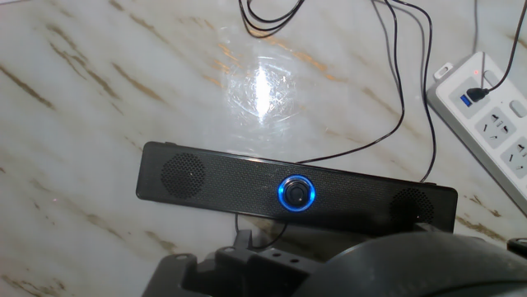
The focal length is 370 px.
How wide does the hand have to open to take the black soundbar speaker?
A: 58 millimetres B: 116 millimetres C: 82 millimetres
A
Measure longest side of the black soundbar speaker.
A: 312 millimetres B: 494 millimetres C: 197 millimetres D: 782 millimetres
A
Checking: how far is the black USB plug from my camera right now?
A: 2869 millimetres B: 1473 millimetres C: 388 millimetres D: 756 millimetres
C
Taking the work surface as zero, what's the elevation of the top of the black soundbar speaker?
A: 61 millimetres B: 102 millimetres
A
